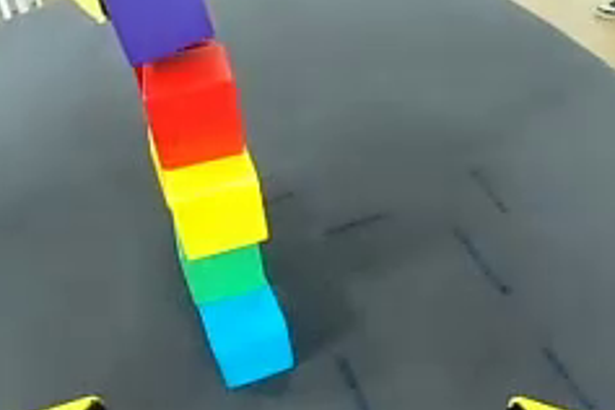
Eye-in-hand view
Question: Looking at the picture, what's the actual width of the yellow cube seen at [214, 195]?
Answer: 0.030 m

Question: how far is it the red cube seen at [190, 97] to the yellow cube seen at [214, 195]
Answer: 0.033 m

